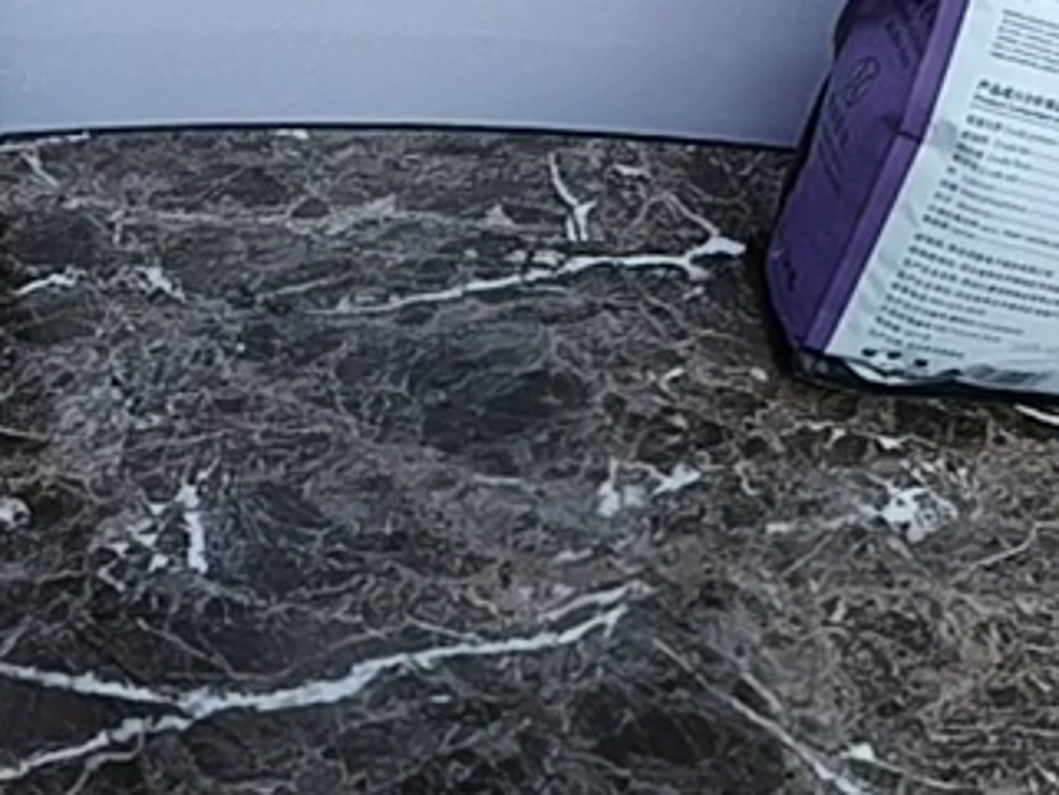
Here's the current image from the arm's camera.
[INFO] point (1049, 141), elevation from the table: 14.3 centimeters
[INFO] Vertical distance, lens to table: 31.4 centimeters
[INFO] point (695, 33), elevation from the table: 5.0 centimeters
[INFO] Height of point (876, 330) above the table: 4.3 centimeters
